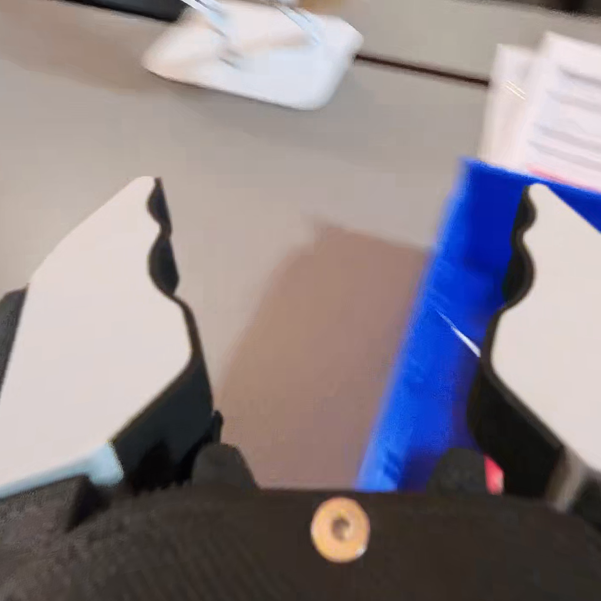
The open blue bin seen at [415, 340] is at a depth of 10.4in.
In this photo, of the spot at [362, 332] and the table seen at [85, 126], the one closer to the camera is the spot at [362, 332].
The spot at [334, 438] appears at a camera distance of 13.5in.
distance from the open blue bin seen at [415, 340] to the table seen at [85, 126] is roughly 17.5in
The distance between the lens and the spot at [591, 269] is 3.5in.
From the camera's viewpoint, the closer of the spot at [543, 414] and the spot at [173, 79] is the spot at [543, 414].
In this photo, of the spot at [583, 269] and the spot at [309, 337], the more distant one is the spot at [309, 337].
